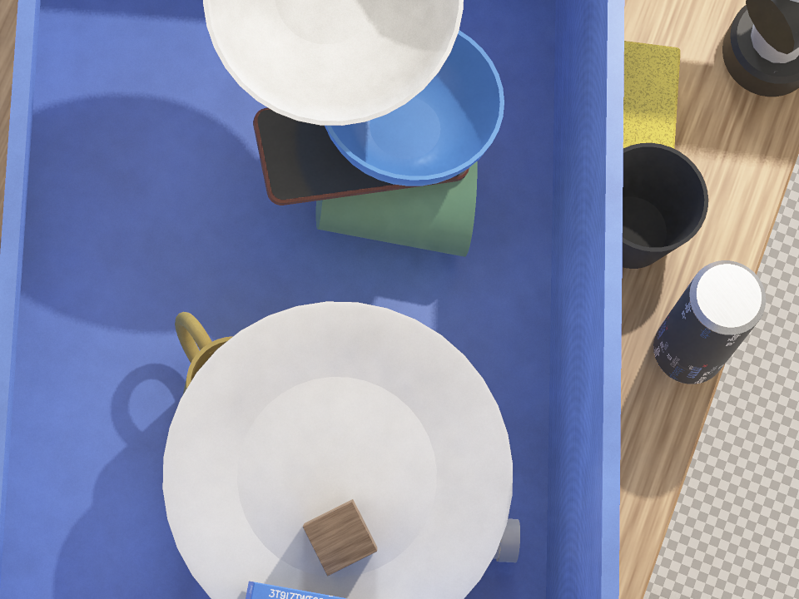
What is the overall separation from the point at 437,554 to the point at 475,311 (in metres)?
0.22

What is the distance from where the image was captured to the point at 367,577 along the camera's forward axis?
211.6 cm

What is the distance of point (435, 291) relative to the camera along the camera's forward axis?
226.3cm

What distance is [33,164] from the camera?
225.5 cm

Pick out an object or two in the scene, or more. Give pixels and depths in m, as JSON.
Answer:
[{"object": "can", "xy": [709, 322], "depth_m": 2.143}, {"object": "cup", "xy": [659, 202], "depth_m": 2.293}]

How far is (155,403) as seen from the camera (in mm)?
2214

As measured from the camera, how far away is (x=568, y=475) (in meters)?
2.14

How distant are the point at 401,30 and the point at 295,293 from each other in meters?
0.22

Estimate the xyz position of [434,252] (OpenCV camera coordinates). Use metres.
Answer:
(0.025, -0.034, 2.271)

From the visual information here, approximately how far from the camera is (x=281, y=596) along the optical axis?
6.572ft

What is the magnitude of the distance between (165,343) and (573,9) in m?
0.38

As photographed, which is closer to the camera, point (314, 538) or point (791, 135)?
point (314, 538)

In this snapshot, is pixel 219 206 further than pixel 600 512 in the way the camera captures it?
Yes

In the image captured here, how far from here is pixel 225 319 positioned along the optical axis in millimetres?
2238

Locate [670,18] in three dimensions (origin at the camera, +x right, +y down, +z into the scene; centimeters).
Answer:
(20.1, -20.9, 235.1)

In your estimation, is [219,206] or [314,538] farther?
[219,206]

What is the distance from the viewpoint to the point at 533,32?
233.1cm

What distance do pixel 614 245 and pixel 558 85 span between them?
274 millimetres
